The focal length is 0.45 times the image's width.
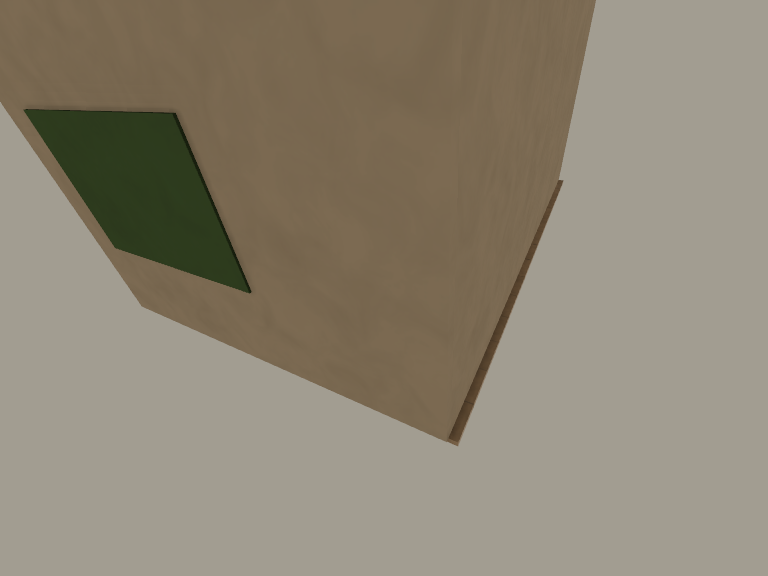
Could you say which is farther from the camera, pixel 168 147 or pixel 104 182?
pixel 104 182

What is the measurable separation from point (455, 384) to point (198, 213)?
189.2 centimetres

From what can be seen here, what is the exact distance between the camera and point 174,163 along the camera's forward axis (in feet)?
6.528

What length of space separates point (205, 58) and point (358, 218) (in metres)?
0.907

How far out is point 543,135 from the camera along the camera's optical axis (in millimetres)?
2970

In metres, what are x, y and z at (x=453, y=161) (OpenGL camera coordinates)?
(0.243, 0.443, -1.242)

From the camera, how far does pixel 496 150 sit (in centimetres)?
172.6

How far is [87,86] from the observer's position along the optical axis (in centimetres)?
200.2

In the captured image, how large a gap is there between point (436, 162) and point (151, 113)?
61.87 inches

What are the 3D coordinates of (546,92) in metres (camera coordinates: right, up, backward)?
(1.192, 1.434, -2.602)

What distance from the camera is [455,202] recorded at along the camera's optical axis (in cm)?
136.5

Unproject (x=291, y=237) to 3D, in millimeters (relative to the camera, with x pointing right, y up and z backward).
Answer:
(-494, 270, -1895)

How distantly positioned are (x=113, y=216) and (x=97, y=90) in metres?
1.144

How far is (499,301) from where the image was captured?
117.14 inches

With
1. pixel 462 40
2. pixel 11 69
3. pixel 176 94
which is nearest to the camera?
pixel 462 40

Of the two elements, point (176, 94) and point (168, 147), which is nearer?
point (176, 94)

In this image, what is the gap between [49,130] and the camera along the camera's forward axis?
8.200 feet

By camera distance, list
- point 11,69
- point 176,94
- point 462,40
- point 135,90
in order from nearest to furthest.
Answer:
1. point 462,40
2. point 176,94
3. point 135,90
4. point 11,69

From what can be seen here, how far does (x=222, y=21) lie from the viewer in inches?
52.54

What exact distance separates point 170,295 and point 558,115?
413.8 cm

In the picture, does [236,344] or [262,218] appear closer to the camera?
[262,218]

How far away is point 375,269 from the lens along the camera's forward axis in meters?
1.719

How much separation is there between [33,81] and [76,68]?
0.625 m
